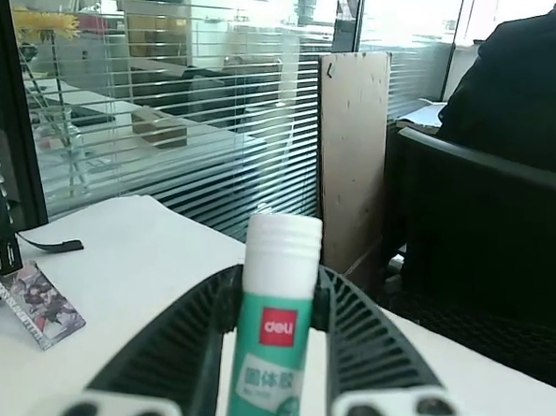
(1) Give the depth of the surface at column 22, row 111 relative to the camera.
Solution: about 61.1 centimetres
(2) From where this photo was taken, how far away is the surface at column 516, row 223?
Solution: about 59.4 centimetres
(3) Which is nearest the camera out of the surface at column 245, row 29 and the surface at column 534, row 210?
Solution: the surface at column 534, row 210
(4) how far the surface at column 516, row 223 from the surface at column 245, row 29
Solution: about 70.1 centimetres
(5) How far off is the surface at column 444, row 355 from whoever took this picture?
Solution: about 46.5 centimetres
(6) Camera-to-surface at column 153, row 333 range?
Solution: about 10.1 centimetres
